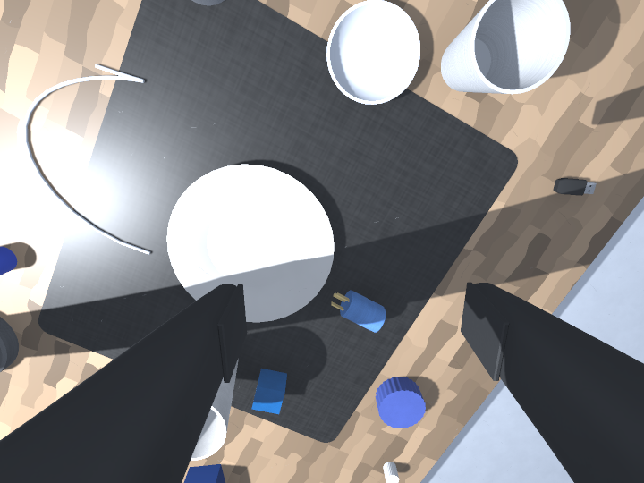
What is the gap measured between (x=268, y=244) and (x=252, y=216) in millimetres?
36

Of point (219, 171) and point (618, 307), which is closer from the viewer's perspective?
point (219, 171)

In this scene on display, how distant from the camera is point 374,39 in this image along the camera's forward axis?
339 mm

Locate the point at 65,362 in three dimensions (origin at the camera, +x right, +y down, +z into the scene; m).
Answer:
(-0.321, 0.152, 0.445)

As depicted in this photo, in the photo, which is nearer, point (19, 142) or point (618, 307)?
point (19, 142)

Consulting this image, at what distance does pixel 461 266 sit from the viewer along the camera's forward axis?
1.363 feet

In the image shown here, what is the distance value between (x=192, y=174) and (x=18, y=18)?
0.678 ft

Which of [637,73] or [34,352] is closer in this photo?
[637,73]

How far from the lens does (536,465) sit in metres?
1.44

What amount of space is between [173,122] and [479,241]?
35.5 centimetres

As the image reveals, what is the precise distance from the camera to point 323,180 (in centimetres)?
38.2

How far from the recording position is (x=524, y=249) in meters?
0.41

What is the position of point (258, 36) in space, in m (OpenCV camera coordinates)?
(-0.060, -0.196, 0.340)

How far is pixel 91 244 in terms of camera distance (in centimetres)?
39.9

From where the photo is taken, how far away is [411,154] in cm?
37.6

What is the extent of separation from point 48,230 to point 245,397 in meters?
0.30

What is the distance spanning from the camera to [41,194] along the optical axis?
382 millimetres

